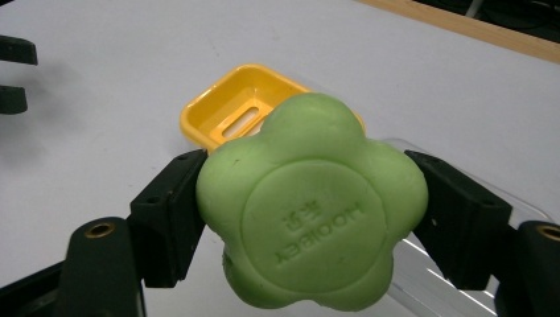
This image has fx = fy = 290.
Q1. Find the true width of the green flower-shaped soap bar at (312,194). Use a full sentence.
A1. A grasp on the green flower-shaped soap bar at (312,194) requires a jaw opening of about 5.5 centimetres.

